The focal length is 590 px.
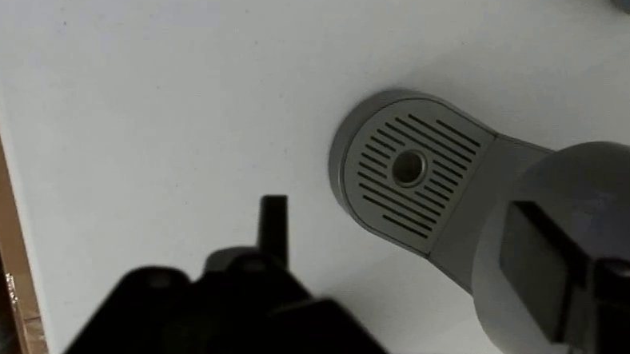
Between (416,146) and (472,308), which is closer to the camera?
(416,146)

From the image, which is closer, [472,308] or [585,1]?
[585,1]

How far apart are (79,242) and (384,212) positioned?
0.220 metres

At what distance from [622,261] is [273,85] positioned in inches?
12.39

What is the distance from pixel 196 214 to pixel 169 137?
6.1cm

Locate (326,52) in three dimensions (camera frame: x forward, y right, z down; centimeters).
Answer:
(42.2, 0.8, -9.0)

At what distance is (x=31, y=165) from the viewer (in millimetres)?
383

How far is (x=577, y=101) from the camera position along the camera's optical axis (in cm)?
49.8

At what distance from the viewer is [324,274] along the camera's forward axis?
0.468 m

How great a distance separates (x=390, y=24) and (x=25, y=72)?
0.253m

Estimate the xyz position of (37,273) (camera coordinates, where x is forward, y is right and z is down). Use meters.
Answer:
(0.402, -0.192, 0.067)

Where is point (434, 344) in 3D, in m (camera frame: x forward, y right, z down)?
(0.518, 0.104, 0.145)

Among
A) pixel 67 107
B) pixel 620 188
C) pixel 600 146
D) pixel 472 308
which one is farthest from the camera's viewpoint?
pixel 472 308

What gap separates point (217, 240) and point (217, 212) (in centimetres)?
2.2

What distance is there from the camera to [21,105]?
371 millimetres

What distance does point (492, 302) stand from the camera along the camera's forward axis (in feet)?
0.843

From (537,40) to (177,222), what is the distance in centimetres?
31.6

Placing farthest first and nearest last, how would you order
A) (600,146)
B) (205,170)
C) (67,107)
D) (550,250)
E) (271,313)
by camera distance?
1. (205,170)
2. (67,107)
3. (600,146)
4. (550,250)
5. (271,313)

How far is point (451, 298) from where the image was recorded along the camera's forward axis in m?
0.511

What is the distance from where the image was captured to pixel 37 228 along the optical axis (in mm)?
394

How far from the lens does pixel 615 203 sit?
0.679 feet

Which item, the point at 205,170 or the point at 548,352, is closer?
the point at 548,352

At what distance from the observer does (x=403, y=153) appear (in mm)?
437
